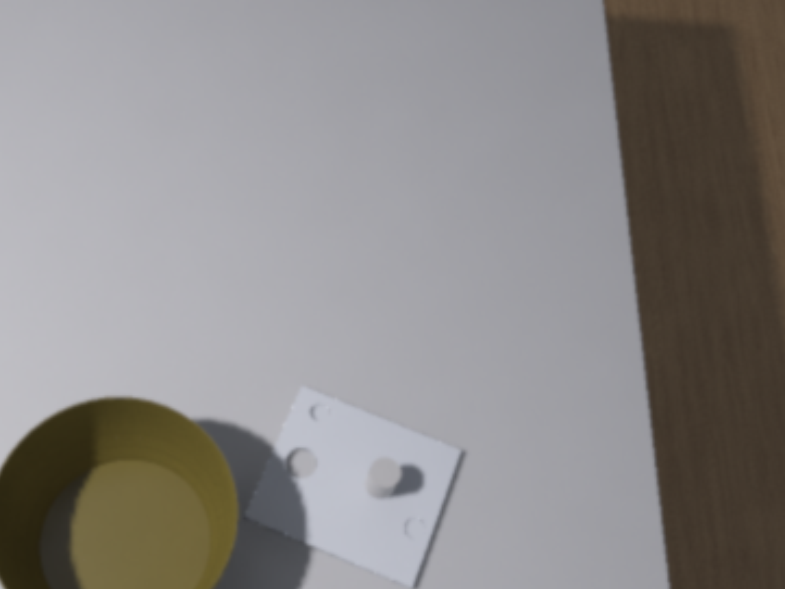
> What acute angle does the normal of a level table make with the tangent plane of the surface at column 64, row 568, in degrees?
90°
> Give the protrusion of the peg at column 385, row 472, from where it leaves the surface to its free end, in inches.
1.7 in
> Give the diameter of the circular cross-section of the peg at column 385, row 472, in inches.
1.2 in
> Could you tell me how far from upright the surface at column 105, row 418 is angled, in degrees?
7°
